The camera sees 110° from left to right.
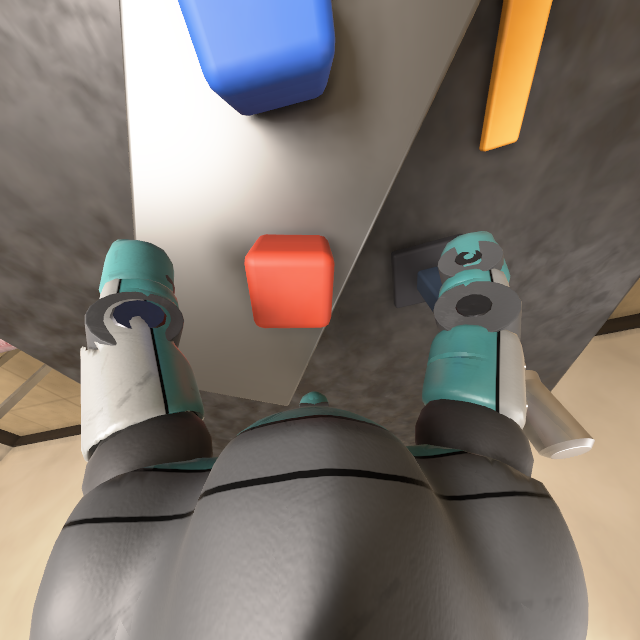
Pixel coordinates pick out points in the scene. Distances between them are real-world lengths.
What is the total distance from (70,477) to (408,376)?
2.675m

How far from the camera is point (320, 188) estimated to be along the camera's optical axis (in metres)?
0.120

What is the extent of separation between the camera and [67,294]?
0.294 metres

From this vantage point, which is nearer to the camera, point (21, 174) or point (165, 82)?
point (165, 82)

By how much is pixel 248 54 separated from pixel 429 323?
364 mm

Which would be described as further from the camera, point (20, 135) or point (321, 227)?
point (20, 135)

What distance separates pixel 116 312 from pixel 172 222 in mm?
86

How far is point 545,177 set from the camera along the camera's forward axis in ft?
0.758

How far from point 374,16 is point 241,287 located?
137mm

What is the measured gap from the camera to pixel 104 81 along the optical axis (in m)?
0.173

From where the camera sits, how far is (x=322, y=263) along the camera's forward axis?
0.100 metres

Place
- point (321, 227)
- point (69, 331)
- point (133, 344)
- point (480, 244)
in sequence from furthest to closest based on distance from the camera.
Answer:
point (69, 331) > point (321, 227) > point (480, 244) > point (133, 344)

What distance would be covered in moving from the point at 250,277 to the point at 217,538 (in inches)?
3.60

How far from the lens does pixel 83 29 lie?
0.157 metres

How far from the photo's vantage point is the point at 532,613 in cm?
3.3

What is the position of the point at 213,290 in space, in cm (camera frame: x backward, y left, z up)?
(-14.9, 7.1, 2.0)

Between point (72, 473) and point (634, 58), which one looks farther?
point (72, 473)

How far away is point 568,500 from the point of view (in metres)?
0.981

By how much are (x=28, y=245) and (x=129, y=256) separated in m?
0.314

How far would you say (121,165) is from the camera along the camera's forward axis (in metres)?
0.208

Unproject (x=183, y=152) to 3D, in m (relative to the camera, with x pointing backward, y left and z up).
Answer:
(-0.109, 0.066, 0.081)

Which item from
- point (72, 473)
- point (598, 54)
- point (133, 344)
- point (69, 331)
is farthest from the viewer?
point (72, 473)

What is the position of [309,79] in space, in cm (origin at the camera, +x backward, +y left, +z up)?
(-7.5, 0.4, 8.0)
